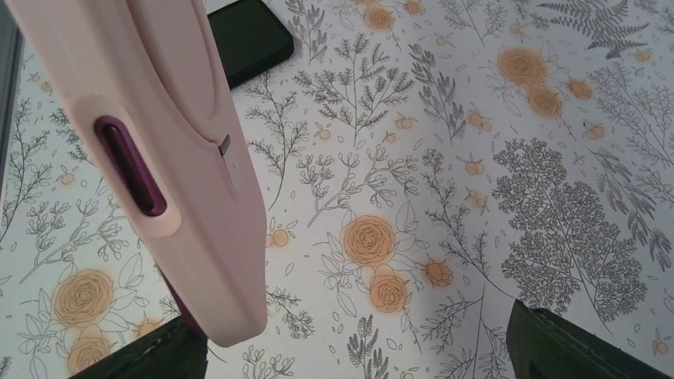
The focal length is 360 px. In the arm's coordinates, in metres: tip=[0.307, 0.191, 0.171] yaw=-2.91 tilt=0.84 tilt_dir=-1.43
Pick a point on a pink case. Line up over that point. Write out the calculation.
Pink case: at (127, 50)
Going straight down, the gripper lands at: (342, 345)
Offset right in the image ≈ -0.045 m
Offset up in the image ≈ 0.041 m
Image right, in the arm's axes = (cos(yaw), sin(yaw)) = (cos(-2.91), sin(-2.91)) = (-0.973, -0.230)
Image up, in the arm's axes = (-sin(yaw), cos(yaw)) = (0.230, -0.973)
Move = offset right · image right + offset up · image up = -0.045 · (-0.973, -0.230) + 0.041 · (0.230, -0.973) = (0.053, -0.030) m
Target = tip + move = (0.307, 0.191) + (0.053, -0.030) = (0.360, 0.161) m
Distance to move = √(0.053² + (-0.030)²) = 0.061 m
Already lined up (within 0.02 m)? 0.061 ≥ 0.02, so no
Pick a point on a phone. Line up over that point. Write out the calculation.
Phone: at (253, 37)
Going straight down, the gripper lands at: (342, 345)
Offset right in the image ≈ -0.087 m
Offset up in the image ≈ 0.255 m
Image right, in the arm's axes = (cos(yaw), sin(yaw)) = (cos(-2.91), sin(-2.91)) = (-0.973, -0.230)
Image up, in the arm's axes = (-sin(yaw), cos(yaw)) = (0.230, -0.973)
Move = offset right · image right + offset up · image up = -0.087 · (-0.973, -0.230) + 0.255 · (0.230, -0.973) = (0.143, -0.228) m
Target = tip + move = (0.307, 0.191) + (0.143, -0.228) = (0.450, -0.037) m
Distance to move = √(0.143² + (-0.228)²) = 0.269 m
Already lined up (within 0.02 m)? 0.269 ≥ 0.02, so no
